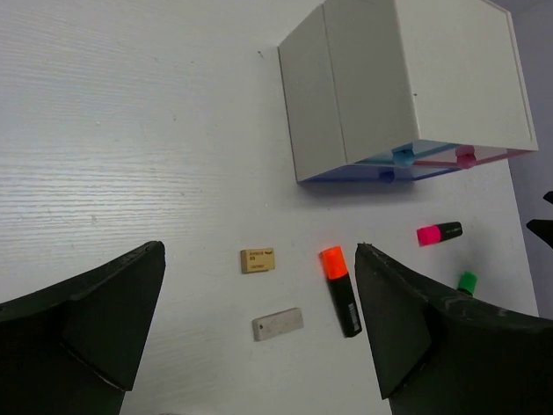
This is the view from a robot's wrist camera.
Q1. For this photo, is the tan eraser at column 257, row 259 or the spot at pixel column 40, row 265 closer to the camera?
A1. the spot at pixel column 40, row 265

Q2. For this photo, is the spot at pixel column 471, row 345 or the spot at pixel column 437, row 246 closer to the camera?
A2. the spot at pixel column 471, row 345

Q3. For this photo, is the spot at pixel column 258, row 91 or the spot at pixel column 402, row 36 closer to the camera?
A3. the spot at pixel column 402, row 36

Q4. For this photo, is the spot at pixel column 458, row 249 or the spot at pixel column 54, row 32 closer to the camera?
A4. the spot at pixel column 54, row 32

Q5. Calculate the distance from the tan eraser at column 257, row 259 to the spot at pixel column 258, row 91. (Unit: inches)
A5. roughly 7.5 inches

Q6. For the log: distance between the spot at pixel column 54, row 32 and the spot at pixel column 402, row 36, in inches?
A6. roughly 11.3 inches

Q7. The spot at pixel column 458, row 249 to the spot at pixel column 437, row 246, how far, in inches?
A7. roughly 2.3 inches

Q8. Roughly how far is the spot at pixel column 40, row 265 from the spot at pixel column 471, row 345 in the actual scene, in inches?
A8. roughly 11.3 inches

